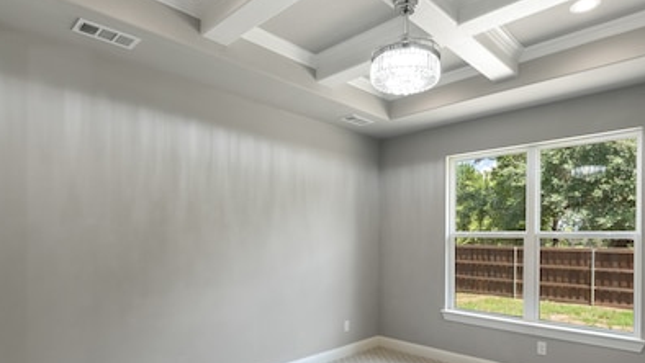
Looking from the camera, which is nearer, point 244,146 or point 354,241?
point 244,146

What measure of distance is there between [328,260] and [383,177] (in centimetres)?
134

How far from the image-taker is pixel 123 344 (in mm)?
2766

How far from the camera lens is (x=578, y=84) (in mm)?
3595

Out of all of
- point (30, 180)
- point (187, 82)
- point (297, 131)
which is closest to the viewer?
point (30, 180)

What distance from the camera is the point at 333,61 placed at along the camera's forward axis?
350 centimetres

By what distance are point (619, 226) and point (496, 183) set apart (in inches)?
43.1

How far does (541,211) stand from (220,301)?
3.11 metres

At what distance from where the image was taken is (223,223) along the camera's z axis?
3.50m

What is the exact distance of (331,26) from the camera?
311 centimetres

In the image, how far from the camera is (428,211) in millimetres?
4757

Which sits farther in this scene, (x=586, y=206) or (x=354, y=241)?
(x=354, y=241)

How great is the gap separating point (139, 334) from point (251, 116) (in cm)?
203

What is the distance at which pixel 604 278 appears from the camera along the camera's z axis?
3.72 metres

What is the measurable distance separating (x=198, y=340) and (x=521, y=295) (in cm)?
306

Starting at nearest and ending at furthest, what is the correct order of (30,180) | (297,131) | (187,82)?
(30,180)
(187,82)
(297,131)

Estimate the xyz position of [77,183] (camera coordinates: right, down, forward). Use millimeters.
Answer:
(-1603, 18, 2636)

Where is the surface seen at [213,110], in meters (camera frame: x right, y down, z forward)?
(-0.92, -0.59, 3.50)

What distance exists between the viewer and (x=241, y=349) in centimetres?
352

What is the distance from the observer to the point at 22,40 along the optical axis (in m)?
2.49

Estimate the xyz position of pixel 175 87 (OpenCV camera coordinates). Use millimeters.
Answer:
(-1147, -726, 3240)

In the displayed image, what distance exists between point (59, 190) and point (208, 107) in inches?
52.6

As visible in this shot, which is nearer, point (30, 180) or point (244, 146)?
point (30, 180)
